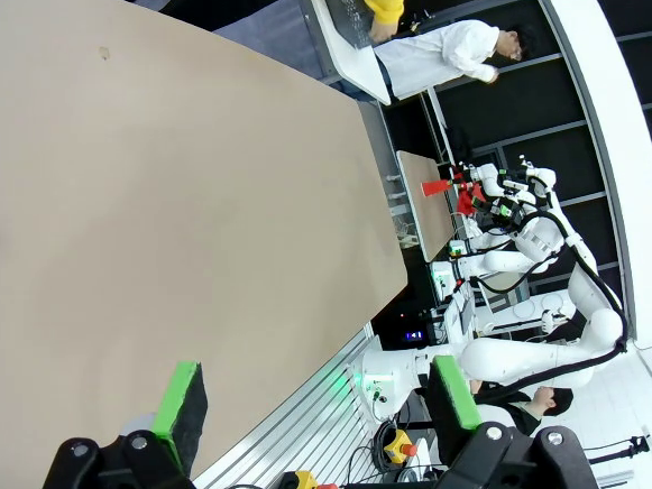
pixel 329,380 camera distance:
94 cm
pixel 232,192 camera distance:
56 cm
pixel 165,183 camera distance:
45 cm
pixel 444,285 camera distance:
218 cm
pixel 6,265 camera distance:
26 cm
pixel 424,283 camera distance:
208 cm
